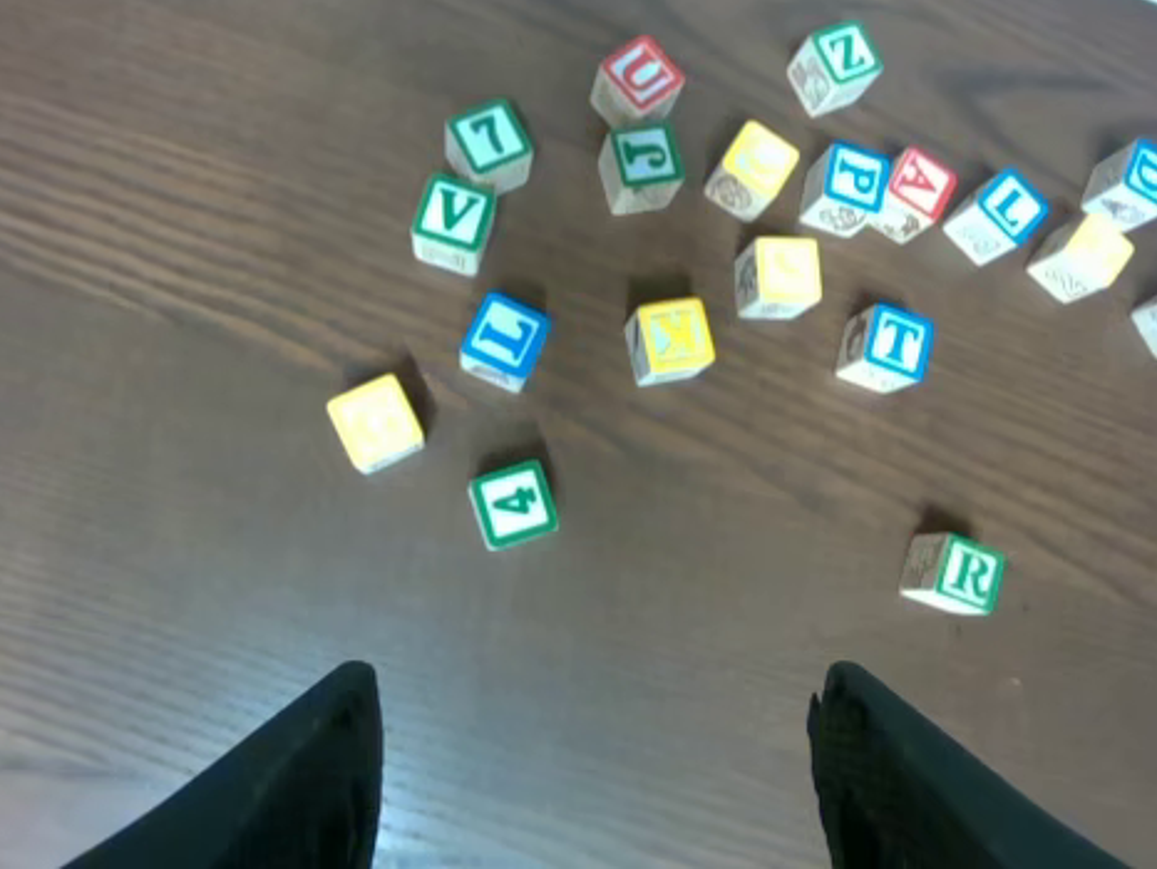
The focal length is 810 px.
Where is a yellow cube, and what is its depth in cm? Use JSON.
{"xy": [373, 420], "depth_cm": 32.9}
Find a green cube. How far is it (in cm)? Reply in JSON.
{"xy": [512, 497], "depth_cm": 33.4}
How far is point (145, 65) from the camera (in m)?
0.367
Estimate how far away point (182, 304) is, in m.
0.353
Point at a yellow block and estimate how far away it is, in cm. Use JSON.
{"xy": [760, 160], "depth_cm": 37.7}
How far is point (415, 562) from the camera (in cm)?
35.3
